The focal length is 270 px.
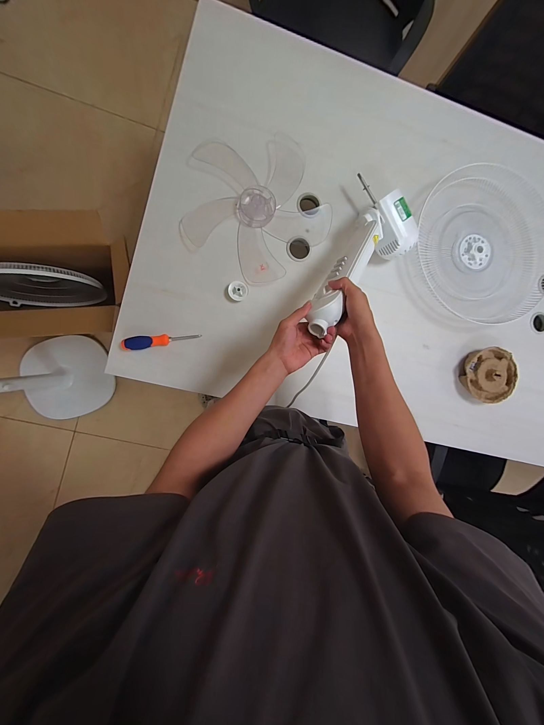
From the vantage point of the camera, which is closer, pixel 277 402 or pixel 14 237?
pixel 277 402

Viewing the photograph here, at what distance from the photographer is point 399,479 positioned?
1.235 ft

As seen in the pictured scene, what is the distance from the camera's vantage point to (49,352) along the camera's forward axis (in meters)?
1.223

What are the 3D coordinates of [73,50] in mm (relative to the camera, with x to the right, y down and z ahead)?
(-978, -1535, 1308)

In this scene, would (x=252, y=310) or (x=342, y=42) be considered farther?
(x=342, y=42)

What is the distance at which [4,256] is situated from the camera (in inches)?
38.31

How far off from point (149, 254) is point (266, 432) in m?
0.512

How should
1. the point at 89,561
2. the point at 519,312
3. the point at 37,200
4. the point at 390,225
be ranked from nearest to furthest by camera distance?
1. the point at 89,561
2. the point at 390,225
3. the point at 519,312
4. the point at 37,200

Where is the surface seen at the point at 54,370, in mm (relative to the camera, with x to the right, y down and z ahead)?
(-996, 35, 1219)

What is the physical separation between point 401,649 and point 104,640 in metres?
0.201

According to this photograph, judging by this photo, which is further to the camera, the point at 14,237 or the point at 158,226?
the point at 14,237

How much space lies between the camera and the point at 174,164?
0.657 metres

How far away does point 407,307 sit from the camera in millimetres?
770

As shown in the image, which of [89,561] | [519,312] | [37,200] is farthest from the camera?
[37,200]

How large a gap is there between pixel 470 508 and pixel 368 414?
1.076 m

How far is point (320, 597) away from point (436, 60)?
189.9cm

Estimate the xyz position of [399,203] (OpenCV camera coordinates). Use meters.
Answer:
(0.304, -0.380, 0.635)

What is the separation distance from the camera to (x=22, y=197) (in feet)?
4.487

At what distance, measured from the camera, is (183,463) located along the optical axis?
1.268 feet

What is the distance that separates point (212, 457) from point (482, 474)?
1.236 metres

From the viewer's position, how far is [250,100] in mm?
690

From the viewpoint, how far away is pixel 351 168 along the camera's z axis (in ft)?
2.379

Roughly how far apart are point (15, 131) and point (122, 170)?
464mm
